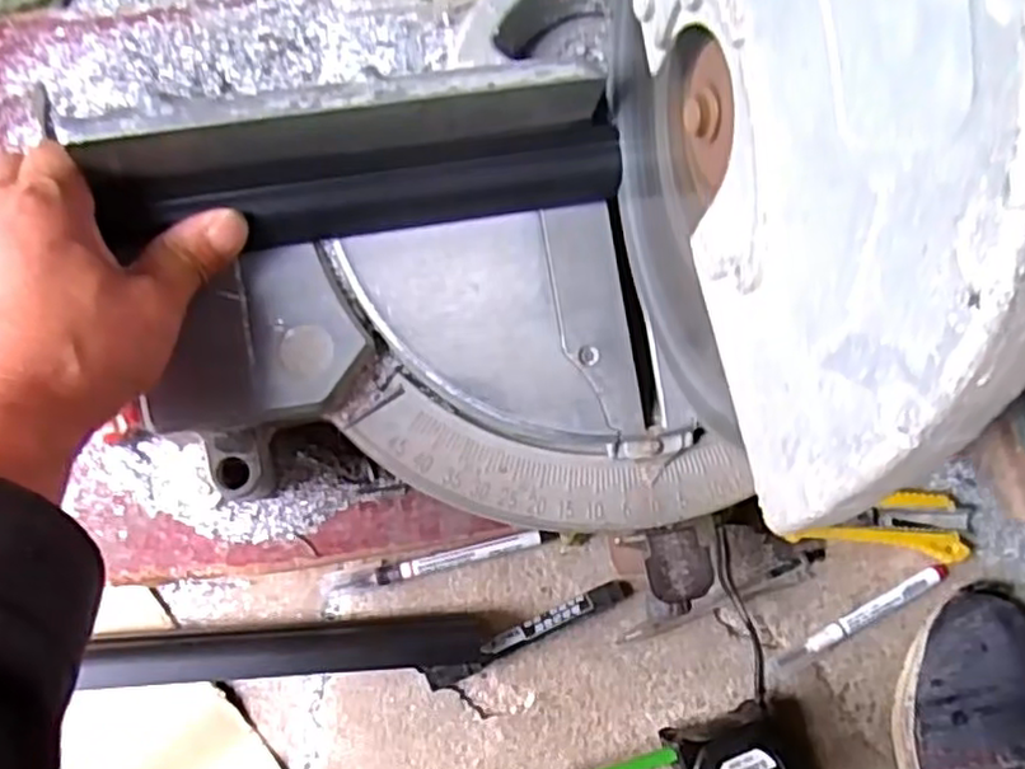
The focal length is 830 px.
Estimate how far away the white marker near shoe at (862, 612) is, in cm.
53.2
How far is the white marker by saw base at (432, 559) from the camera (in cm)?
49.3
